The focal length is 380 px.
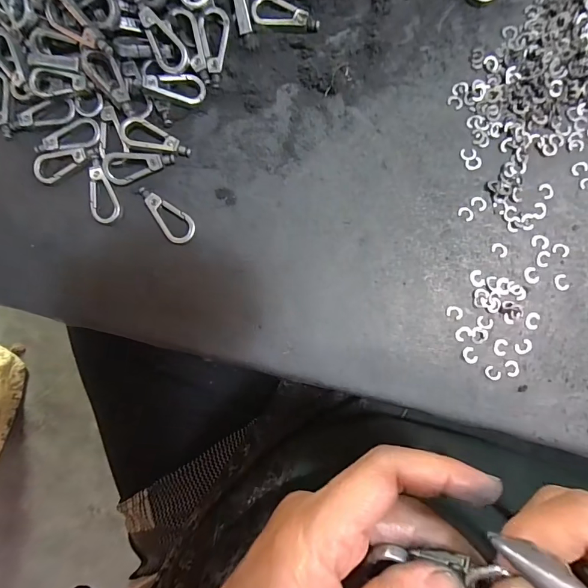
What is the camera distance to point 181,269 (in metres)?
0.20

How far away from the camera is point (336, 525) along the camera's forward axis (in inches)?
5.40

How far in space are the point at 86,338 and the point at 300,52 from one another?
30.8 centimetres

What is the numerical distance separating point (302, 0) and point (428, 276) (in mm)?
158

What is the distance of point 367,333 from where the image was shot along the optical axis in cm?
19.7

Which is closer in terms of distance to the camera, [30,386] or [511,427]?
[511,427]

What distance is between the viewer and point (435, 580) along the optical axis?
0.461 ft

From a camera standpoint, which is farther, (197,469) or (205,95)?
(197,469)

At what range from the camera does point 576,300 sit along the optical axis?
18.8cm

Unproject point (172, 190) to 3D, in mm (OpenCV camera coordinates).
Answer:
(-64, -55, 202)

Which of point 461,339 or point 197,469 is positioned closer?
point 461,339

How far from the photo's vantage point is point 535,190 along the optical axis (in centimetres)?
19.0

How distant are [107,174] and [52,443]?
991 mm

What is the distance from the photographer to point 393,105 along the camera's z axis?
7.75 inches

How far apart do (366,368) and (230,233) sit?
0.331 ft

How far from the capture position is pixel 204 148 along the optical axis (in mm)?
204

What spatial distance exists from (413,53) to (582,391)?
19.1 cm

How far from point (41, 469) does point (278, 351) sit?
1.02 m

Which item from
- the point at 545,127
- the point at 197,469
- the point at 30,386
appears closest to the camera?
the point at 545,127

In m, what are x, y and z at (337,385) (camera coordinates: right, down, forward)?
(0.023, 0.048, 0.197)

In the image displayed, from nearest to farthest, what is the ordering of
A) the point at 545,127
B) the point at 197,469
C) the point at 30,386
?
the point at 545,127
the point at 197,469
the point at 30,386

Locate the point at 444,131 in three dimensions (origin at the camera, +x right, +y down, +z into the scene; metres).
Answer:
(0.077, -0.083, 0.195)

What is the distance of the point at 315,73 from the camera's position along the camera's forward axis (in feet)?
0.64
